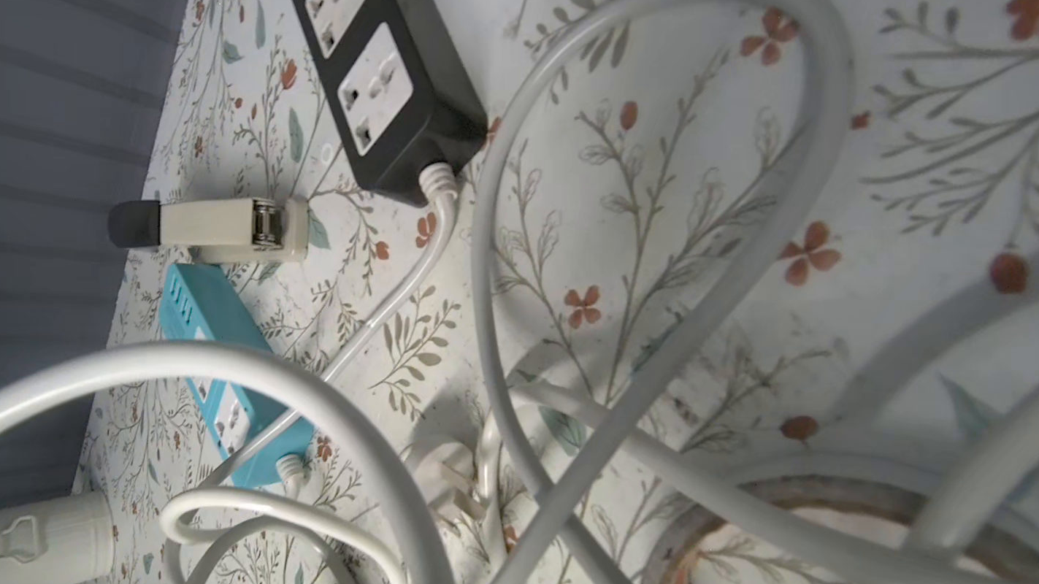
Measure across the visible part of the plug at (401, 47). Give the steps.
Actual size ≈ 5.8 cm
Edges: (319, 77), (447, 31)
Size in the image = sqrt((447 - 319)^2 + (77 - 31)^2) = 136 px
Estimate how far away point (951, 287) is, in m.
0.11
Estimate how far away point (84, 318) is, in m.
0.55
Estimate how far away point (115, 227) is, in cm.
31.6
